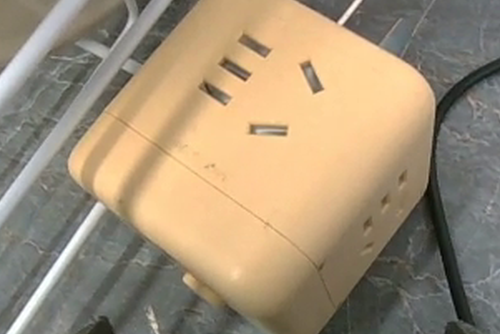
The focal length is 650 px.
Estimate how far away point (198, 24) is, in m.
0.133
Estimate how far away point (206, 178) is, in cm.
12.2
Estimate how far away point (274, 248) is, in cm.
11.7
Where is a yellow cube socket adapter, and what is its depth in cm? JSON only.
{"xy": [263, 148], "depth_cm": 12.2}
